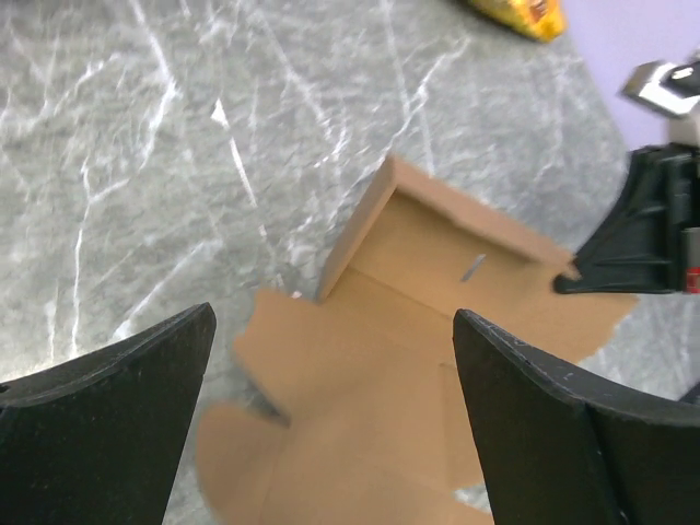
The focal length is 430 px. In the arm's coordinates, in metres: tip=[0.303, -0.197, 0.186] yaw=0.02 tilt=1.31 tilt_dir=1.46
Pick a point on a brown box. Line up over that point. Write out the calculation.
Brown box: pixel (356, 365)
Going straight down, the gripper lands at: (227, 377)
Error right in the picture ≈ 0.089 m
Error up in the picture ≈ 0.014 m
Picture right, in the arm's axes = (cos(yaw), sin(yaw)) = (cos(0.02), sin(0.02)) = (1.000, 0.020)
Picture up, in the arm's axes = (-sin(yaw), cos(yaw)) = (-0.020, 1.000)
Move = error right * picture right + error up * picture up = 0.089 * (1.000, 0.020) + 0.014 * (-0.020, 1.000) = (0.089, 0.016) m
New position = tip + move = (0.303, -0.197) + (0.089, 0.016) = (0.392, -0.181) m
Length of the move = sqrt(0.089^2 + 0.016^2) = 0.090 m
Lined up before moving (within 0.02 m)? 0.090 >= 0.02, so no
